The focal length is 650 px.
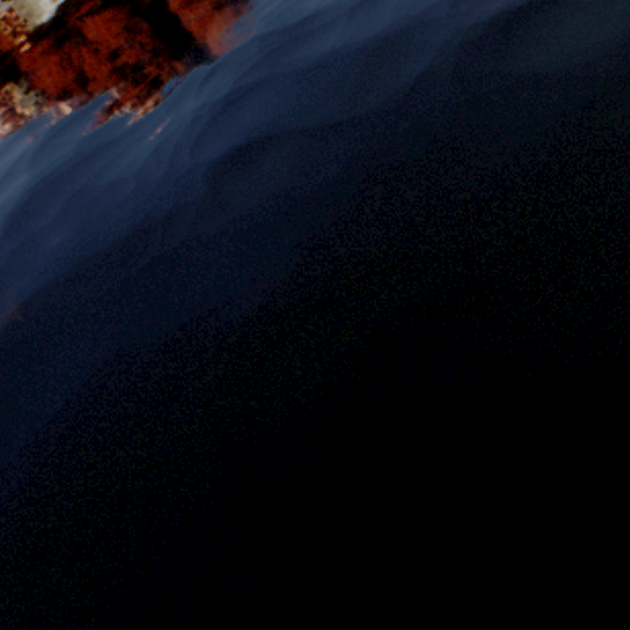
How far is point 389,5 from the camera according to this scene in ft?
65.4

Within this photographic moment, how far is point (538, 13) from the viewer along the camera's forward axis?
15.7 metres

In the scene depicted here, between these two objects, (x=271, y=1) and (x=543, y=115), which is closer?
(x=543, y=115)

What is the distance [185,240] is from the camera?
16.6 m

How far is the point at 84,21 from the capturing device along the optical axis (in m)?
35.1

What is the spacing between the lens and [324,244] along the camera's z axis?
13761 mm

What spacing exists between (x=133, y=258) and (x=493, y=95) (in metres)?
9.60

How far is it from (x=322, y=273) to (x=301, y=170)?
3.97 meters

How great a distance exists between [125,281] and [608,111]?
11.6 metres

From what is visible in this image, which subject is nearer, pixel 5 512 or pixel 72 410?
pixel 5 512

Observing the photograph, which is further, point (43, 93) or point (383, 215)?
point (43, 93)

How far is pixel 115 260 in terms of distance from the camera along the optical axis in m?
17.6

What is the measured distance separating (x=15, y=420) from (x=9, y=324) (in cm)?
383

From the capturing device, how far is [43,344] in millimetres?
16544

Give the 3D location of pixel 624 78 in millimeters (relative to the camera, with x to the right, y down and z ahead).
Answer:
(6284, -4759, 12608)

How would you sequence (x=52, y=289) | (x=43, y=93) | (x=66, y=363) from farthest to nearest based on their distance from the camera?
(x=43, y=93), (x=52, y=289), (x=66, y=363)

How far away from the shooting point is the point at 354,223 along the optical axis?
13721 mm

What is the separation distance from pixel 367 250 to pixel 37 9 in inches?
1500

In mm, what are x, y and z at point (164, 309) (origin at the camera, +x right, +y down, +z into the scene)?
(-3208, -99, 15073)

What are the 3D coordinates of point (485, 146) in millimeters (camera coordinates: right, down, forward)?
(3623, -3510, 13372)

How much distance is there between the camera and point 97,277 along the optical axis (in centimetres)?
1746

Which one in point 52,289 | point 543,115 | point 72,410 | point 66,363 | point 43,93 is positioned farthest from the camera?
point 43,93

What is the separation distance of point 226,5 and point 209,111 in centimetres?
848
